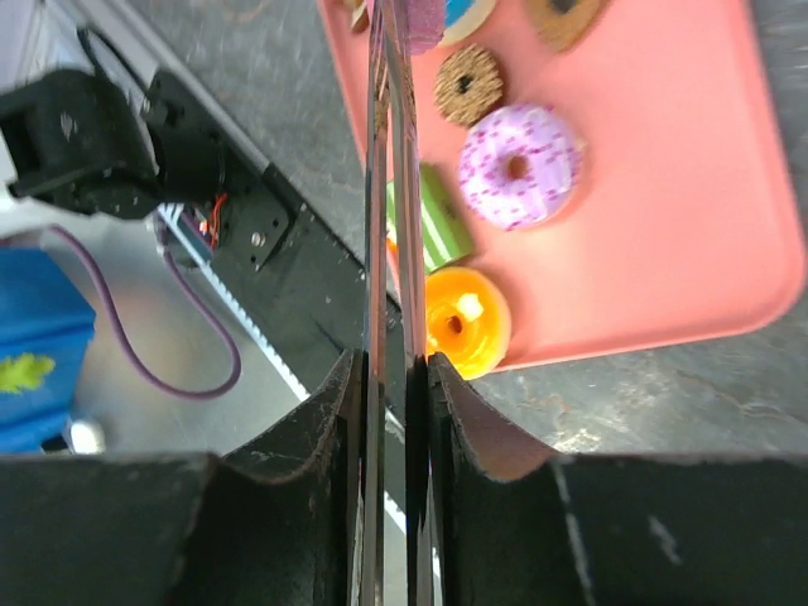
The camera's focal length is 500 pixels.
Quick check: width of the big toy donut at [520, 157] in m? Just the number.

0.07

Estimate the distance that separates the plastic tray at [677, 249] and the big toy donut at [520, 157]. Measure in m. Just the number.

0.10

